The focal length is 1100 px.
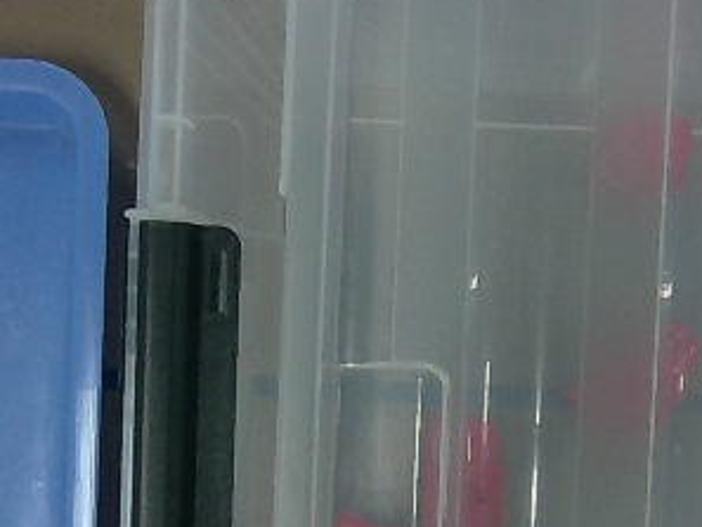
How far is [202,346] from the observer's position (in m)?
0.349

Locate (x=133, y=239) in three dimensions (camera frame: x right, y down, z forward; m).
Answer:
(-0.068, -0.007, 0.348)

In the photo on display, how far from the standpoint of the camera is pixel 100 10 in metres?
0.531

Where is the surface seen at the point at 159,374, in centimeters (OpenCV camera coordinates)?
(-5.9, 3.5, 34.1)

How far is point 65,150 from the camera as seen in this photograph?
525 millimetres

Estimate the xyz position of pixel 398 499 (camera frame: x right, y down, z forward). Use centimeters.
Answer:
(2.0, 10.0, 45.9)

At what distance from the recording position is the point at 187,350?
0.346 meters

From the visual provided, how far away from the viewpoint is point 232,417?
0.352 meters

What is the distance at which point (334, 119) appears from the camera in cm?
34.7

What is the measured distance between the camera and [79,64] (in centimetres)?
53.0

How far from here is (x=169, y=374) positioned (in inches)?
13.48

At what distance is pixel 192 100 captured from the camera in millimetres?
357
